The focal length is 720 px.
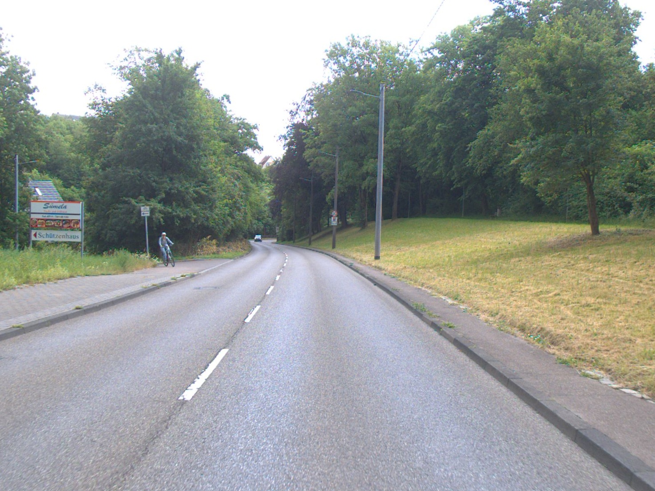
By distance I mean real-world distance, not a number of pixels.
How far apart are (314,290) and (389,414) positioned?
1432 cm

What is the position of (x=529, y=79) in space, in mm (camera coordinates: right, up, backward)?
(8622, 6783, -30439)

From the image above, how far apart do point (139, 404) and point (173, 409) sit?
348 millimetres

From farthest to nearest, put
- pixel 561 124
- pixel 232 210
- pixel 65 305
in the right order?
pixel 232 210 > pixel 561 124 > pixel 65 305

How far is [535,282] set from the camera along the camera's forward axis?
56.7 feet

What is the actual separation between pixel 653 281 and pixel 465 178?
57457 millimetres

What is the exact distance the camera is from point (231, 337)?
36.1ft

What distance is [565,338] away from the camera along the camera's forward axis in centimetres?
963

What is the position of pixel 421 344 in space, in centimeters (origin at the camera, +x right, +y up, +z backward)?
(138, -139, -1053)

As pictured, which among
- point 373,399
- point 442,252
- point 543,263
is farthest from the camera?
point 442,252

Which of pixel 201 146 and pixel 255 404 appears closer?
pixel 255 404

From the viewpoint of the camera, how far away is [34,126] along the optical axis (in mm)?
60664

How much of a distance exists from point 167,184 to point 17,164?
21.6 meters

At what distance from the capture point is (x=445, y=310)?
14.1m

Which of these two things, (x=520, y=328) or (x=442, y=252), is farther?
(x=442, y=252)

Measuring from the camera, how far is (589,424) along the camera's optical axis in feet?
18.5

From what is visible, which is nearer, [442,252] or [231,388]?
[231,388]

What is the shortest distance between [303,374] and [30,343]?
446cm

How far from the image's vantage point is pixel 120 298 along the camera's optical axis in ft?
54.9

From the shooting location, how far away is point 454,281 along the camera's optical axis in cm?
1974

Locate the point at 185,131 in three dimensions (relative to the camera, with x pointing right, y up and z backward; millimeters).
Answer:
(-8830, 6787, -44860)

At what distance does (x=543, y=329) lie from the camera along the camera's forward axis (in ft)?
34.7

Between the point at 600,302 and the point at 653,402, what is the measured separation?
251 inches
